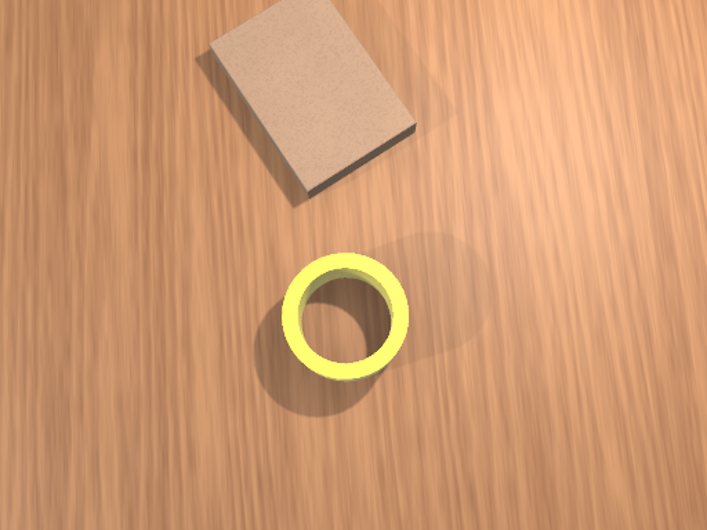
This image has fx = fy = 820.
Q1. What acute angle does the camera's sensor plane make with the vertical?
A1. about 80°

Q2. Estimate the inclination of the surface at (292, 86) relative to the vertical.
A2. about 90°

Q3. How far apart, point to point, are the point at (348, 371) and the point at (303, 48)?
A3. about 28.3 cm

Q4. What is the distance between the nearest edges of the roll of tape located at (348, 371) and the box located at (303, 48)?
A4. about 6.2 cm

